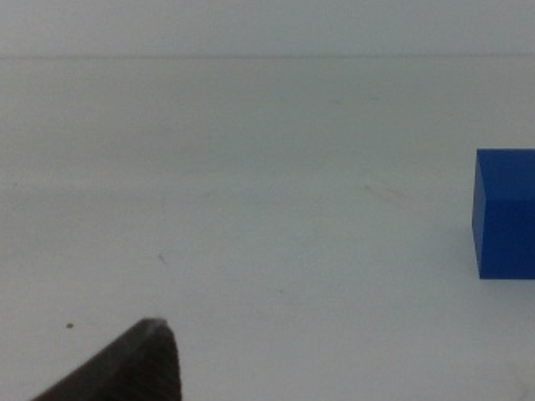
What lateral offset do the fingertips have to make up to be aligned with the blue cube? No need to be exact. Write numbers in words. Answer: seventy-eight millimetres right
